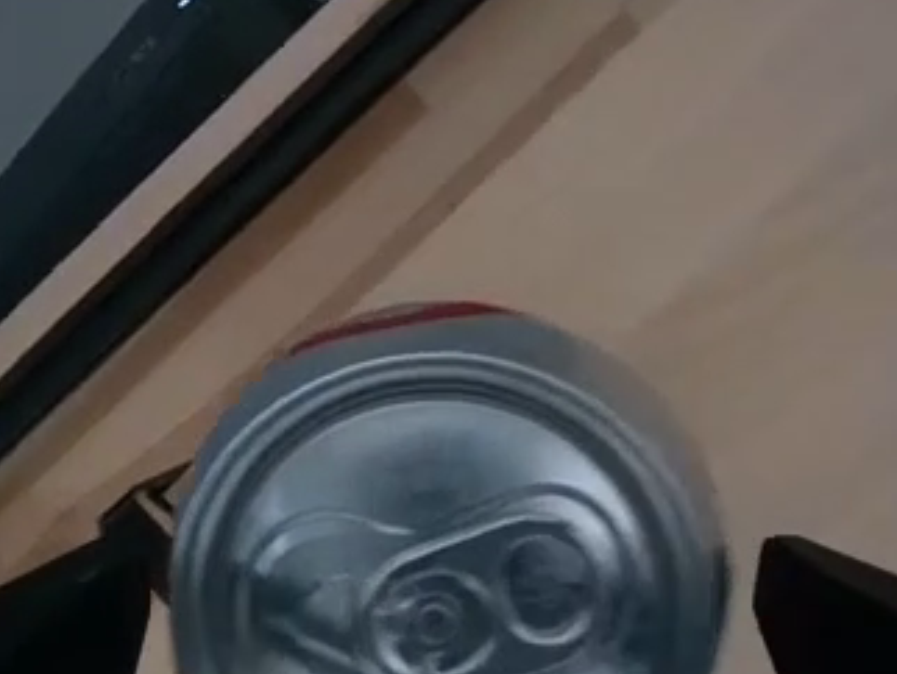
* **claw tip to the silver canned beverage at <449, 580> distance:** 1.0 inches.
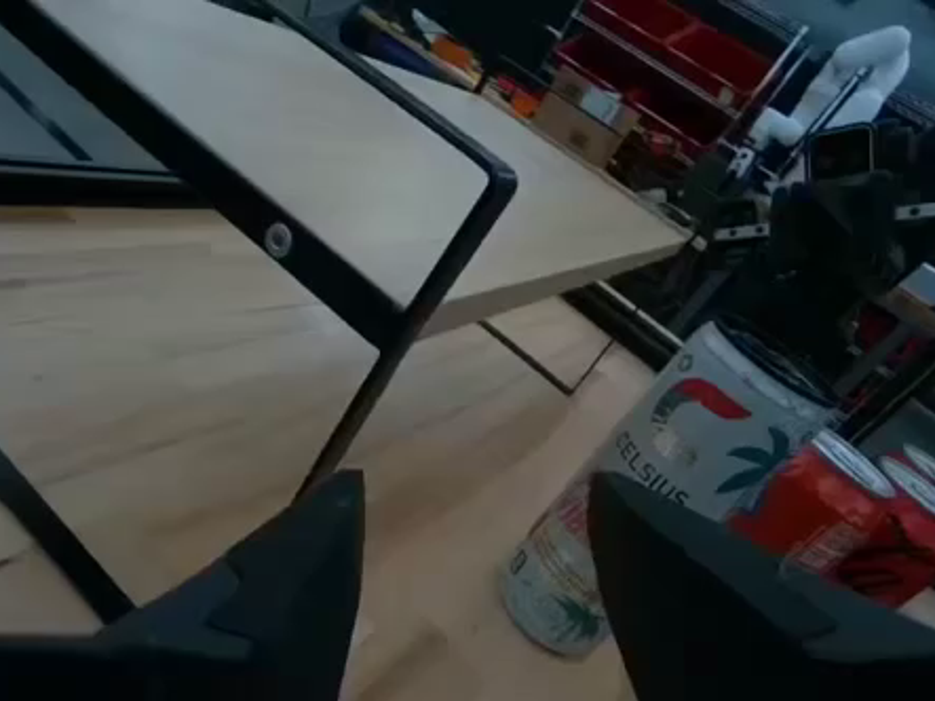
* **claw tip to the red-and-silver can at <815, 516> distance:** 10.8 inches.
